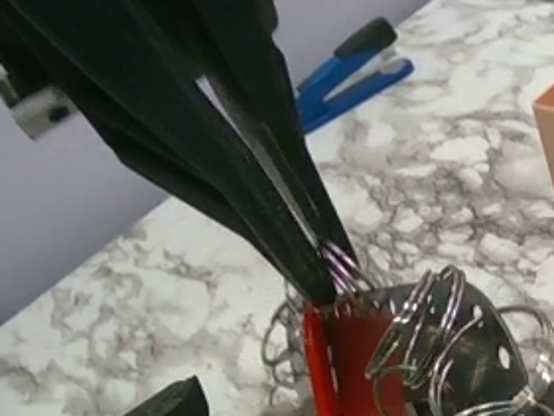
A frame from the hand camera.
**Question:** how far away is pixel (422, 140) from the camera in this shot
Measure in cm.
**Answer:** 70.6

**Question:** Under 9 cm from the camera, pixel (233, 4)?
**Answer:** No.

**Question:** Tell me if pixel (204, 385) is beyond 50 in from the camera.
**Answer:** No.

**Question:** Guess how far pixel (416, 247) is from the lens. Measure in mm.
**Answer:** 589

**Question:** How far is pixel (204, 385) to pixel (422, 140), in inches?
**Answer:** 11.8

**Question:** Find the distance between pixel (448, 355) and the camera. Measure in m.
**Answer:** 0.146

